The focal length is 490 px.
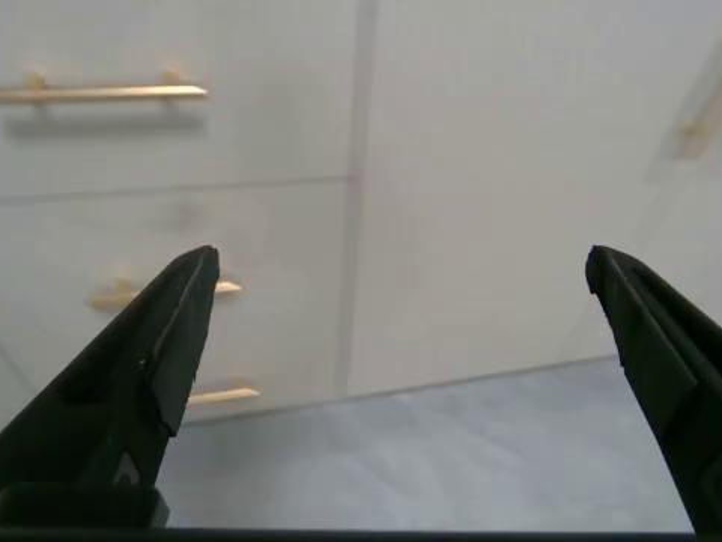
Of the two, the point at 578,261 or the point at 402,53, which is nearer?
the point at 402,53

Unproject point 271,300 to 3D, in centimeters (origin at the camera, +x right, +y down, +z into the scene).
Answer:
(-11.5, 3.8, 63.5)

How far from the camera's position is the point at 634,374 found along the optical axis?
102 millimetres

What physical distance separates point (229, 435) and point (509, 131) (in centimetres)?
67.3

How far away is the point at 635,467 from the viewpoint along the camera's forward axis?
86.5cm

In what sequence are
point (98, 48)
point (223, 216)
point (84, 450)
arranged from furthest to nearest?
1. point (223, 216)
2. point (98, 48)
3. point (84, 450)

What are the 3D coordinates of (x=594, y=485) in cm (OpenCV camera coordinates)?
(40.6, 37.3, 84.1)

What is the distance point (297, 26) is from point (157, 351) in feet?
1.24

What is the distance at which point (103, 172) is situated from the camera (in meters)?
0.45

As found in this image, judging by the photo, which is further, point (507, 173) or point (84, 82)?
point (507, 173)

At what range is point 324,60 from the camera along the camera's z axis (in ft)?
1.39

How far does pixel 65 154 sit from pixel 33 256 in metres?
0.13

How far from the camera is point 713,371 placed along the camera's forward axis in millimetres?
81

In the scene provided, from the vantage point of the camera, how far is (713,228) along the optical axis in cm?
75.5

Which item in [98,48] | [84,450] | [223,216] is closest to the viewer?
[84,450]

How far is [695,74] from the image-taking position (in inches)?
20.83

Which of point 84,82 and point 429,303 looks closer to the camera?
point 84,82

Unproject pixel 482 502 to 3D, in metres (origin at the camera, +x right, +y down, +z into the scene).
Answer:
(0.202, 0.385, 0.813)

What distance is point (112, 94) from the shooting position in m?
0.38

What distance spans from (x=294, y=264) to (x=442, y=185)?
20.0 centimetres

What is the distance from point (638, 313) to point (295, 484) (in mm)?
809

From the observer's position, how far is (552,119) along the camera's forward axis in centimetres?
53.3

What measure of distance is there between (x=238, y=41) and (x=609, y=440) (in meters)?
0.90
